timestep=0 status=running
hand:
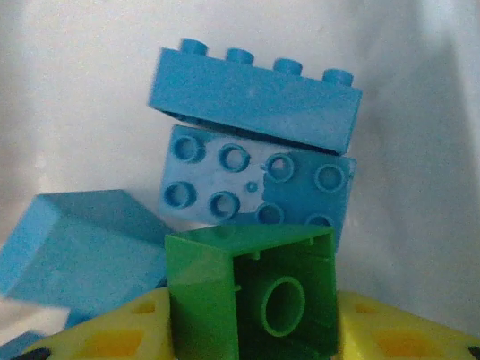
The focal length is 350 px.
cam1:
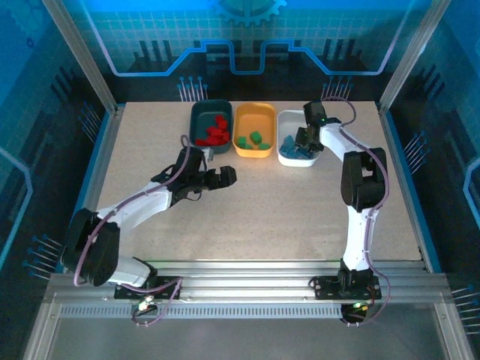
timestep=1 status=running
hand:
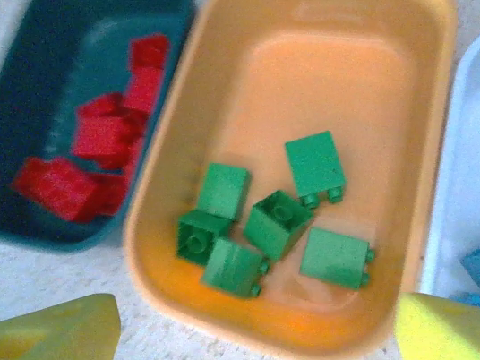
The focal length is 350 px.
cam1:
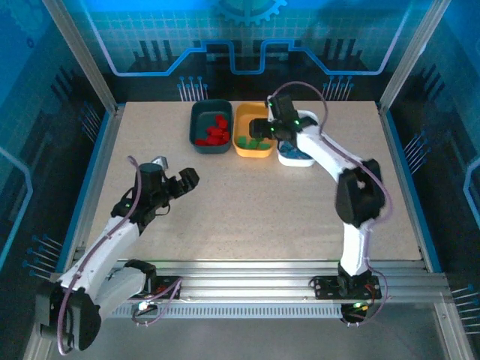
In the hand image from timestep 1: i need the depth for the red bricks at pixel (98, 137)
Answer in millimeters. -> 273
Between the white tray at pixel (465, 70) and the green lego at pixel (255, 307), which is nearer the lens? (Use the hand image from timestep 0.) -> green lego
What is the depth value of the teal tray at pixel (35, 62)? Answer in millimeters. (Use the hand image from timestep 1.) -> 313
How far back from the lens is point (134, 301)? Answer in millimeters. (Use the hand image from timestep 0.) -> 83
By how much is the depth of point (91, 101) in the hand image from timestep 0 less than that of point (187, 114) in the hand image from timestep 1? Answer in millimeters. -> 105
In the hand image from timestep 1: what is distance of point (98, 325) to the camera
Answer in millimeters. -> 83
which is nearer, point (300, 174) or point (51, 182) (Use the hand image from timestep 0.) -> point (300, 174)
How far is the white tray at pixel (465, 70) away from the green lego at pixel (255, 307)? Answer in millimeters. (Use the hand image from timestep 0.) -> 113
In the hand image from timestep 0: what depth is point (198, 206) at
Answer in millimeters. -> 114
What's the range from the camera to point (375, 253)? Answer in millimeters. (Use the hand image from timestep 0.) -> 126
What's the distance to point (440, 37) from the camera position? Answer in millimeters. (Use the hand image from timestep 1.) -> 195
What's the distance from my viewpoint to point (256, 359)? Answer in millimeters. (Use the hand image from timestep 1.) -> 235
